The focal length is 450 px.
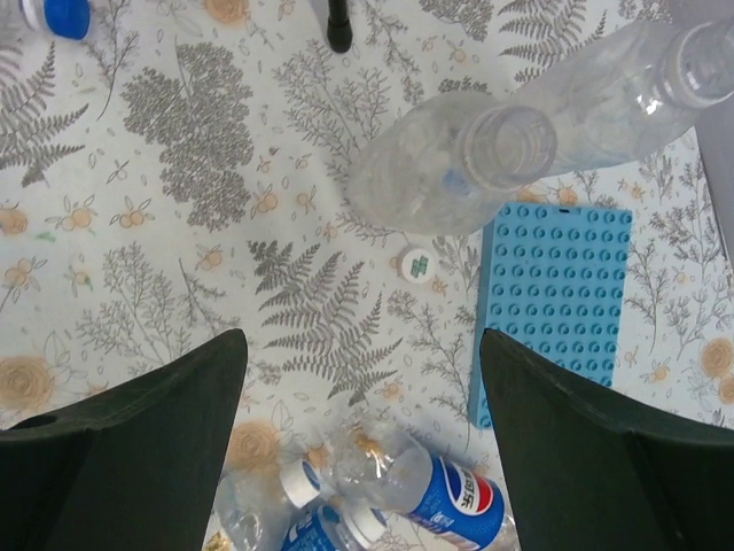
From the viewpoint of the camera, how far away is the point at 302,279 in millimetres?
352

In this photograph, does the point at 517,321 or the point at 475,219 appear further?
the point at 517,321

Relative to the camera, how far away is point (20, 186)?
0.306 metres

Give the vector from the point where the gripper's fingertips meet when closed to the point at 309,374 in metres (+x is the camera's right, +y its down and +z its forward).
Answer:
(-0.046, 0.057, 0.214)

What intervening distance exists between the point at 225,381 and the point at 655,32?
227 mm

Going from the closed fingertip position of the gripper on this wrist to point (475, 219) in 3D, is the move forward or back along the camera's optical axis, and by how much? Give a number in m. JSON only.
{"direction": "forward", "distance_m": 0.059}

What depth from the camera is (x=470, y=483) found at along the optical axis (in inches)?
13.80

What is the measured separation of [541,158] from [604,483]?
113mm

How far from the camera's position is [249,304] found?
0.347 m

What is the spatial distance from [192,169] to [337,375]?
7.63 inches

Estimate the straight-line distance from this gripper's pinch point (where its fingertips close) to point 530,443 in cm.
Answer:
6.3

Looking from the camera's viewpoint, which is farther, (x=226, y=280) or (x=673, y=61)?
(x=226, y=280)

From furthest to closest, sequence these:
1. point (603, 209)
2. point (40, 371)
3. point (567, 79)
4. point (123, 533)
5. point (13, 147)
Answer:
point (603, 209) → point (40, 371) → point (13, 147) → point (567, 79) → point (123, 533)

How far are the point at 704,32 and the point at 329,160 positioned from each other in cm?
23.4

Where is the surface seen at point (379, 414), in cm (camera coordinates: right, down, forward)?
(1.0, 11.3, 38.0)

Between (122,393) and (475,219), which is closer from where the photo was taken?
(122,393)

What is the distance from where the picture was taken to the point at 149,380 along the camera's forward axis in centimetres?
9.9

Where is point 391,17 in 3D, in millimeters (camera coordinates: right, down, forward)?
(18, -199, 339)

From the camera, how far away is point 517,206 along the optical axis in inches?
14.13

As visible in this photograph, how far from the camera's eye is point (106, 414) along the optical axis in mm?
78

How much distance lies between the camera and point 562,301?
1.240 feet

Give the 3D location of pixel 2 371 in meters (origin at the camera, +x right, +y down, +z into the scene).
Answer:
(-0.261, 0.065, 0.319)

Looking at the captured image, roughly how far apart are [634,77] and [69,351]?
0.386 m

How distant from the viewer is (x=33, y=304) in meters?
0.318

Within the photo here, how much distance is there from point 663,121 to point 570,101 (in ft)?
0.137

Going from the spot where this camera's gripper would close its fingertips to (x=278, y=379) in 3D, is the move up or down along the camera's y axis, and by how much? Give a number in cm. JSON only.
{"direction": "down", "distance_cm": 6.0}

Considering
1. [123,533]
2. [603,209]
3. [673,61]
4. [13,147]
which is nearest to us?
[123,533]
